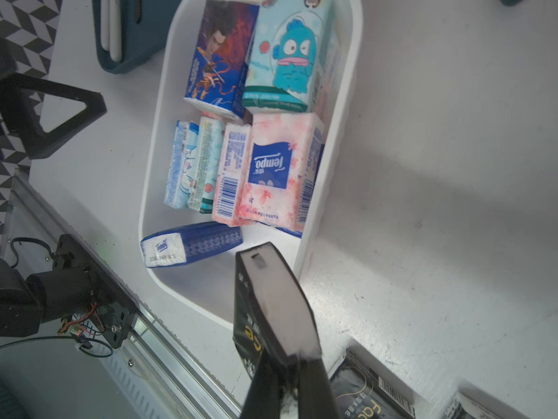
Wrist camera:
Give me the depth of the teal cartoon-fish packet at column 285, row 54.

0.158 m

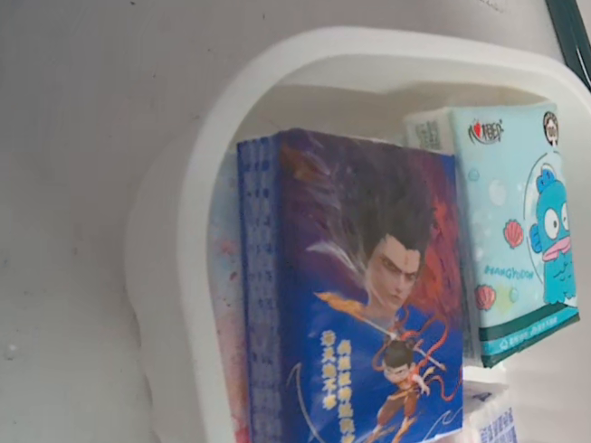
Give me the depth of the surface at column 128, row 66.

0.188 m

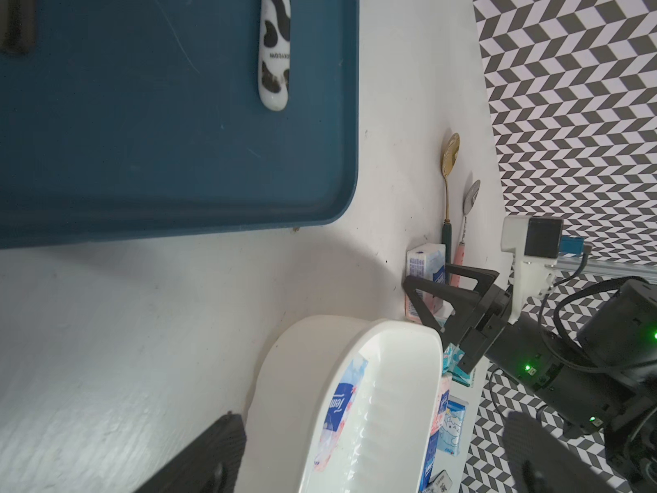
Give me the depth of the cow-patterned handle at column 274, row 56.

0.146 m

